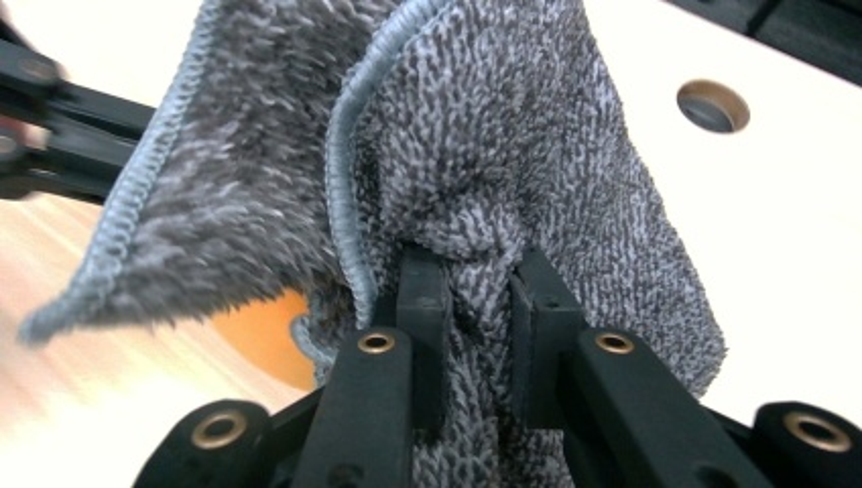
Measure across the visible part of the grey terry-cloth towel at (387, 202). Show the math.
Real size ≈ 14.4 cm
Edges: (157, 117), (713, 323)
Size in the image = √((713 - 157)² + (323 - 117)²) = 593 px
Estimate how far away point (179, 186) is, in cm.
8.4
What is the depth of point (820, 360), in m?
0.228
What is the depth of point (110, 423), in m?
0.202
